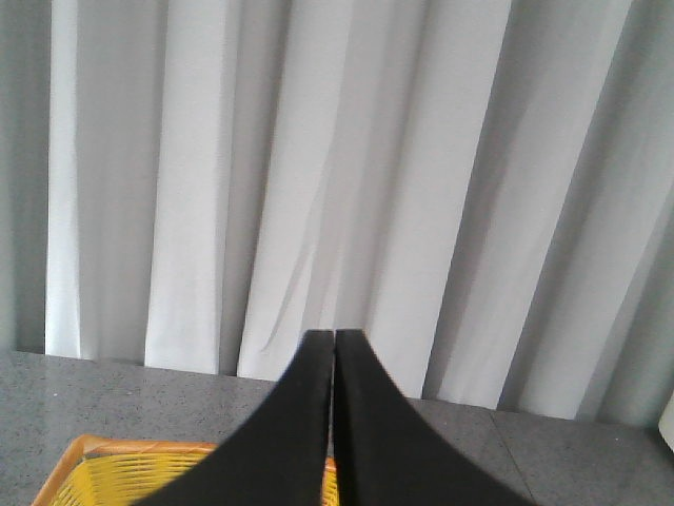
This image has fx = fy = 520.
20 inches: is point 203,187 farther than that from the camera? yes
How far is point 200,390 from where the picture was taken? Round it. Say it as you would aloud. twenty-eight inches
Point 297,435 is it farther from camera than point 582,47? no
If you stretched a string from point 203,187 straight to point 582,47, how long would it be? Round it. Say it as you would aloud. nineteen inches
Work out how far point 200,390 is from point 297,435. Round it. Say it as you would aloud. twenty-seven inches
Judge whether point 651,425 lies more than 25 inches away from the camera. yes
